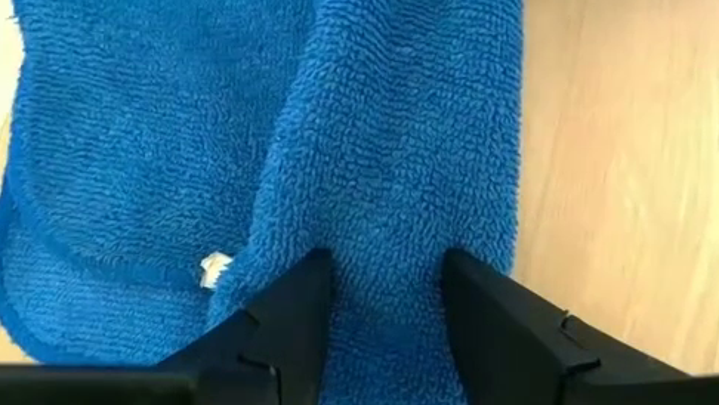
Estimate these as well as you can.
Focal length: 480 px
<question>From the camera, how far is the point at (633, 11)?
[a] 10.9 centimetres
[b] 1.9 centimetres
[c] 6.1 centimetres
[d] 3.4 centimetres</question>
<answer>a</answer>
<question>how far away is the point at (419, 182) from the blue towel seen at (377, 240)
In cm, please.</question>
<answer>1.5 centimetres.</answer>
<question>Could you work out the distance between the point at (642, 210) and the point at (457, 170)?
[a] 4.2 centimetres
[b] 2.3 centimetres</question>
<answer>a</answer>
<question>How far is the blue towel seen at (377, 240) from me, looking through this camera?
[a] 5.7 centimetres
[b] 9.9 centimetres
[c] 3.3 centimetres
[d] 1.9 centimetres</question>
<answer>b</answer>
